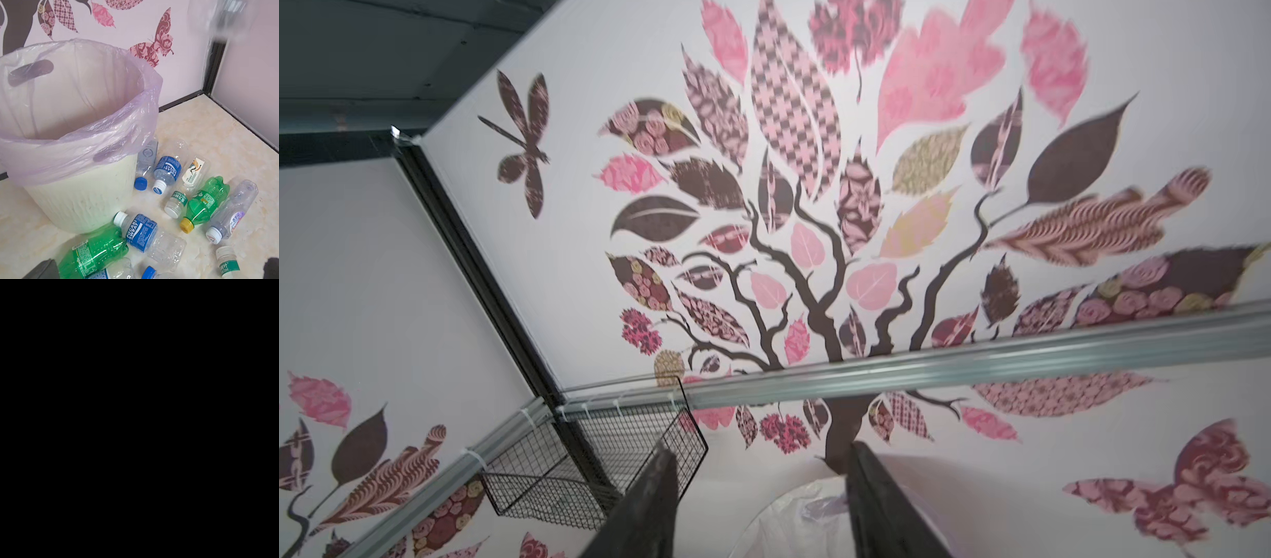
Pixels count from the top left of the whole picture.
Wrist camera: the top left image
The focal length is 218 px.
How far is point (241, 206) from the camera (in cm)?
52.2
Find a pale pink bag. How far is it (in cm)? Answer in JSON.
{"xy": [62, 98], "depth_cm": 48.6}
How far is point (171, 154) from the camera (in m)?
0.586
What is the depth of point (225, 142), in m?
0.722
